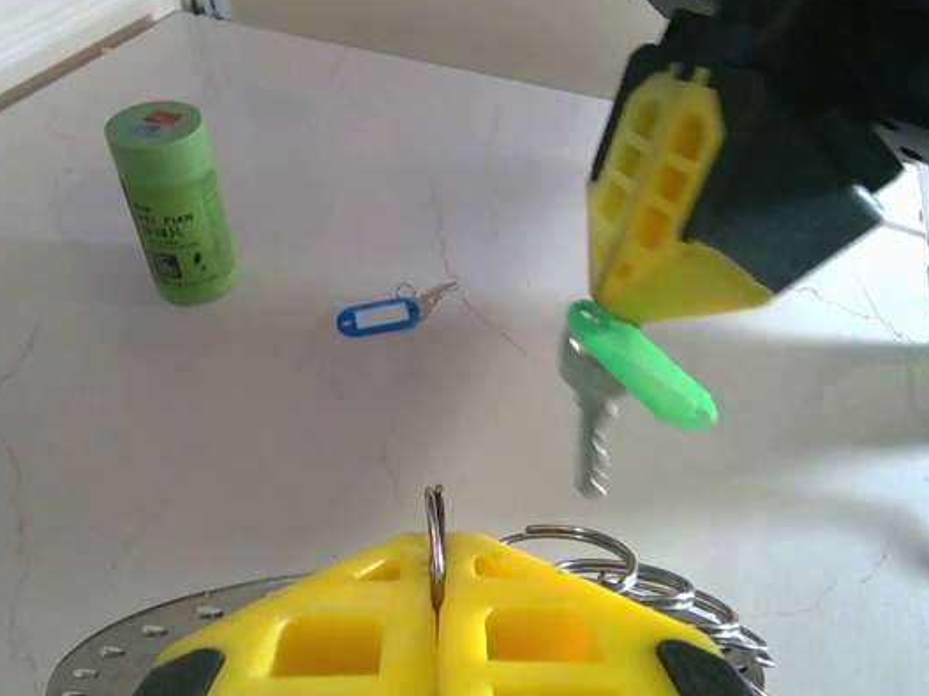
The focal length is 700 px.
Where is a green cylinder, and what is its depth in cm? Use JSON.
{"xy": [159, 147], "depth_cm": 34.0}
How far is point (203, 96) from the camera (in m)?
0.60
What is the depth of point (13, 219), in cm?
46.9
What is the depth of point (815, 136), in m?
0.15
